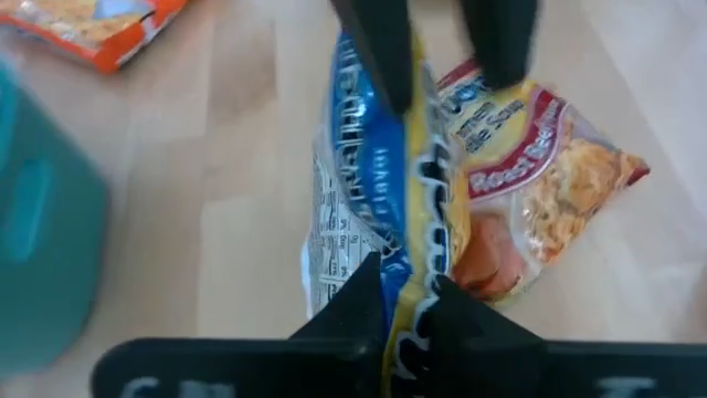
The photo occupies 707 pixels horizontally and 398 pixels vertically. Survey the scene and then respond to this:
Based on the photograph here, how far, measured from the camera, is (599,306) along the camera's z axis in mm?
184

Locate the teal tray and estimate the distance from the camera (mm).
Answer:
(40,221), 154 mm

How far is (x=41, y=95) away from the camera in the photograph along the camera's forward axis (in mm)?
253

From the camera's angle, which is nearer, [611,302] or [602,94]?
[611,302]

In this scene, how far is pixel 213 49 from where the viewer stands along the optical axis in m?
0.27

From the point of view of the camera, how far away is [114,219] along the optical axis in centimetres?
21.1

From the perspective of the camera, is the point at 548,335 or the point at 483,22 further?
the point at 548,335

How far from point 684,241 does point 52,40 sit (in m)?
0.42

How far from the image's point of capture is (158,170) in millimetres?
225

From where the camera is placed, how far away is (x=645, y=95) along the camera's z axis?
0.24 m

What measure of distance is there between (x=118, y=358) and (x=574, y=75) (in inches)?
11.60

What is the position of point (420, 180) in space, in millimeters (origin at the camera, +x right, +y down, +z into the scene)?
(16, -5, 90)

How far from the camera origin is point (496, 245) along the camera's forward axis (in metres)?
0.16

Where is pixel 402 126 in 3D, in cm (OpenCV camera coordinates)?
(1.2, -2.0, 9.3)

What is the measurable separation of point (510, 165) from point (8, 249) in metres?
0.22

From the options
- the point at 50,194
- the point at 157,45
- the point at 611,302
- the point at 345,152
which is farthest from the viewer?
the point at 157,45

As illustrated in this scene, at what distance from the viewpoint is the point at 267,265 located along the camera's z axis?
198 millimetres

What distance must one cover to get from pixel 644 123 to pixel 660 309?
0.394ft
